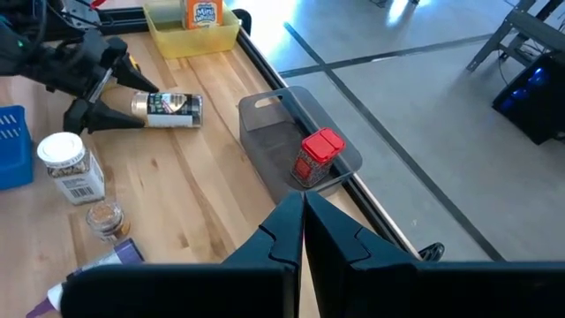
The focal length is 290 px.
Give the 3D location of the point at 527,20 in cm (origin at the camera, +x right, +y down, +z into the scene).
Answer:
(181.8, -101.3, 209.5)

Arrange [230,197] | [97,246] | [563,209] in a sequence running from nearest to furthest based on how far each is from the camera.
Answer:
[97,246], [230,197], [563,209]

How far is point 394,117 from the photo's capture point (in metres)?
2.037

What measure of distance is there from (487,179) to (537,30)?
1.195m

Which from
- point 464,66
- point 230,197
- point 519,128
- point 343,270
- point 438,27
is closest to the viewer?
point 343,270

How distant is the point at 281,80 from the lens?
626 millimetres

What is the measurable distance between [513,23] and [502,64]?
31.28 inches

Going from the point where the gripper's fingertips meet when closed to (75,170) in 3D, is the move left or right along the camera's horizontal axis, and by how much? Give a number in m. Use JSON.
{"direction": "left", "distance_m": 0.258}

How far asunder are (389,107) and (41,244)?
6.943ft

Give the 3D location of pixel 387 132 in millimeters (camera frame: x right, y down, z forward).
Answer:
(723, -178, 1934)

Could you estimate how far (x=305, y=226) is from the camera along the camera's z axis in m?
0.093

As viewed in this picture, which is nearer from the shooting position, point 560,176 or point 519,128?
point 560,176

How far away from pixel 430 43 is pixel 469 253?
2176 millimetres

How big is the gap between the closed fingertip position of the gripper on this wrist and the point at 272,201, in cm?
36.1

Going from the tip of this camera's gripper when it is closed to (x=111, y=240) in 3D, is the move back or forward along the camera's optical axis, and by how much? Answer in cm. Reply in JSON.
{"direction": "forward", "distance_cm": 26.3}

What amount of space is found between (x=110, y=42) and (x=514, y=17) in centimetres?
279.8

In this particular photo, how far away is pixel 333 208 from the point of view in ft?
0.290

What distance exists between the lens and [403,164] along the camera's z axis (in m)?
1.780

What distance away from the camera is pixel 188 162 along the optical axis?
0.478m

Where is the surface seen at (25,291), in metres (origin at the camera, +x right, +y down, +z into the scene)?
(-0.298, 0.155, 0.332)

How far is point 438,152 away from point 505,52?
1.433m

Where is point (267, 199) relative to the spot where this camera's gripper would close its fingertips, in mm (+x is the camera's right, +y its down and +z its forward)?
(-33, 47, 358)

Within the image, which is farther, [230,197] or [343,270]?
[230,197]

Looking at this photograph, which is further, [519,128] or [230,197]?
[519,128]

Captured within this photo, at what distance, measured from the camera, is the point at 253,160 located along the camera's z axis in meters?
0.479

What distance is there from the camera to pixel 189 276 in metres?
0.035

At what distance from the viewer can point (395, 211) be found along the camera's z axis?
1.564 meters
